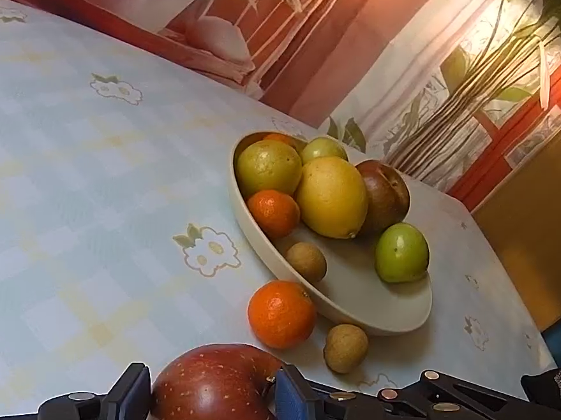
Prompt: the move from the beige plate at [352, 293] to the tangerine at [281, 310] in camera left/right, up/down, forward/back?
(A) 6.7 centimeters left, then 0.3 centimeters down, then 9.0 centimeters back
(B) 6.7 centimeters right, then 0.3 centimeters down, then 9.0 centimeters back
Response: (A) 6.7 centimeters left, then 0.3 centimeters down, then 9.0 centimeters back

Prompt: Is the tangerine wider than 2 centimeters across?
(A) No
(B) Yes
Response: (B) Yes

